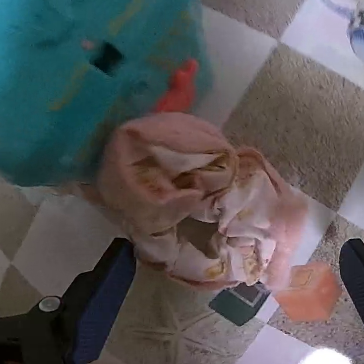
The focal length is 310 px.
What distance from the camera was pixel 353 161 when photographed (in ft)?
0.409

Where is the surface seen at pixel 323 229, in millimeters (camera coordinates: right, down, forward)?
(63, 22, 126)

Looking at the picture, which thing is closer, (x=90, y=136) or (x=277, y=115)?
(x=90, y=136)

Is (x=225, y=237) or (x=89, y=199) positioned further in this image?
(x=89, y=199)

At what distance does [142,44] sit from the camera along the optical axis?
0.214 feet

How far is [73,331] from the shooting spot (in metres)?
0.069

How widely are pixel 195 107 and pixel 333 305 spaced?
11.5 cm

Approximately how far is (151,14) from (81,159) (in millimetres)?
39

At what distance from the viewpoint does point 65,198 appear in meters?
0.156

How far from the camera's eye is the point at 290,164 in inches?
5.19

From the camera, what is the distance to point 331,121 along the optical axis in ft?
0.421

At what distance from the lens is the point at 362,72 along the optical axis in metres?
0.126

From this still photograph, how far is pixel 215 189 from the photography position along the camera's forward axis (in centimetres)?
10.4

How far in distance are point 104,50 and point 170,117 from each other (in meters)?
0.029

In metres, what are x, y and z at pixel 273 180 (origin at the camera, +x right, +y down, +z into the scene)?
(0.036, 0.000, 0.115)

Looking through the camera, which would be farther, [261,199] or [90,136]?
[261,199]

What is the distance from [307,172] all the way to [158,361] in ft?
0.397
